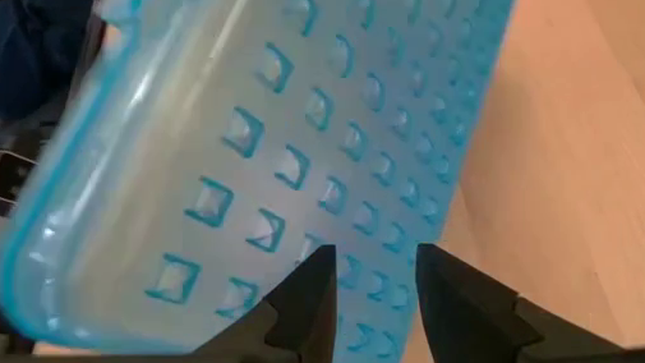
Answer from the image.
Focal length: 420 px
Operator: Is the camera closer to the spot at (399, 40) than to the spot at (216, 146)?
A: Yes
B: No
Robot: B
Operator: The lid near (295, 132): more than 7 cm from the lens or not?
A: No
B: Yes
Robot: B
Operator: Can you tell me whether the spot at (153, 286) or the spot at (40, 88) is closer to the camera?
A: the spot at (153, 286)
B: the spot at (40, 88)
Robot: A
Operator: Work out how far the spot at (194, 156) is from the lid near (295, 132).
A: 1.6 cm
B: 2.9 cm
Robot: B
